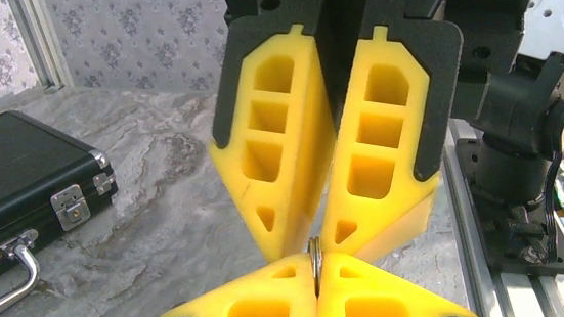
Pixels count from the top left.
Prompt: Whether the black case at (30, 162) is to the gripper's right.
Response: No.

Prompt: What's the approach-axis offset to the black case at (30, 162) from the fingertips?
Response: 26.2 centimeters.

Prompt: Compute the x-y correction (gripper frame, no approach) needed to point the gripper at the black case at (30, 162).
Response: Left by 27.6 centimeters; down by 12.6 centimeters.

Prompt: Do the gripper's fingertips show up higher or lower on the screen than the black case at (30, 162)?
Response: Lower.

